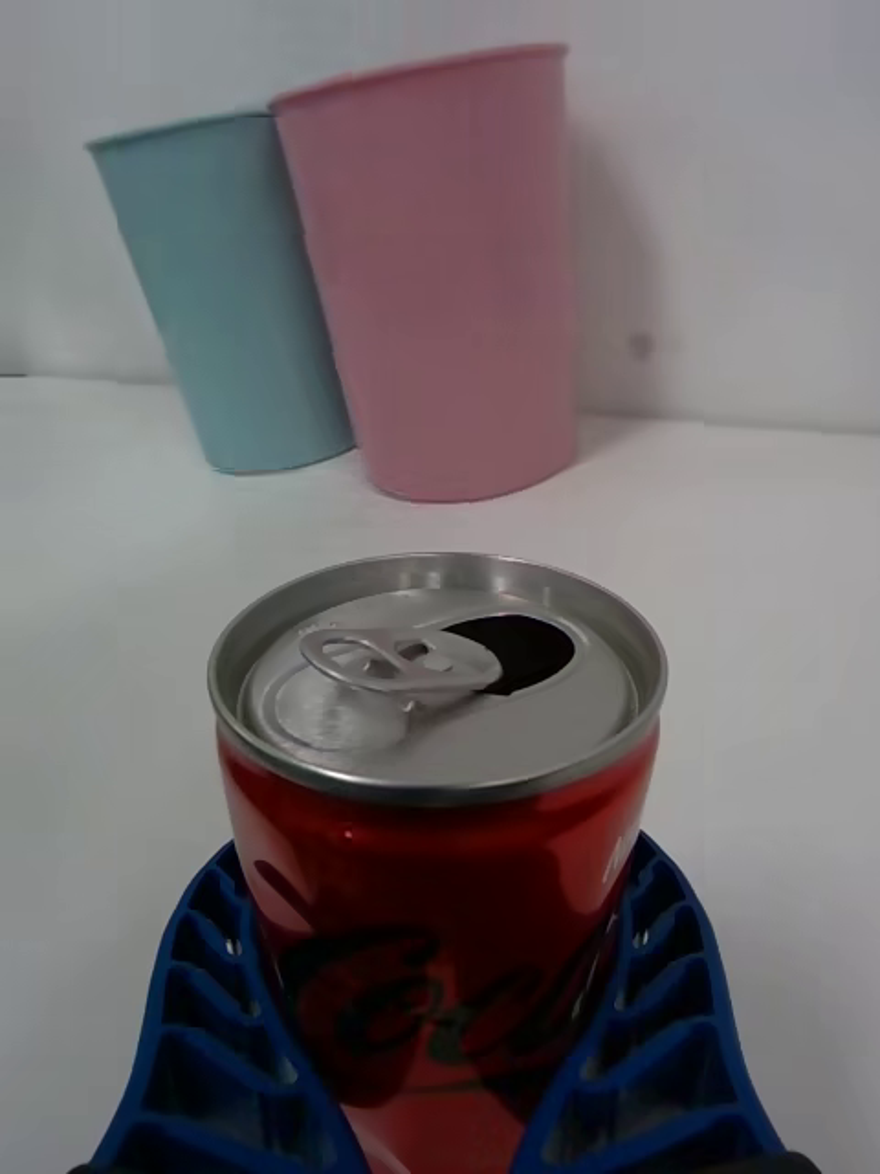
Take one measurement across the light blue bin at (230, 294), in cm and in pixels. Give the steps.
Actual size ≈ 21.7 cm
Edges: (178, 126), (271, 471)
Apparent size = √((271 − 178)² + (471 − 126)²) = 357 px
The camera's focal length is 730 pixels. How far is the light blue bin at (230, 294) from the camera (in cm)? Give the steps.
Depth = focal length × actual size / apparent size = 730 × 21.7 / 357 = 44.4 cm
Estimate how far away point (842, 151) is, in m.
0.379
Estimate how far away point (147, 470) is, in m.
0.580
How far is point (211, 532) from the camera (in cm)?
45.9
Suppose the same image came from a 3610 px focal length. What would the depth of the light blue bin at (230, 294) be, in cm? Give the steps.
Depth = focal length × actual size / apparent size = 3610 × 21.7 / 357 = 219.4 cm
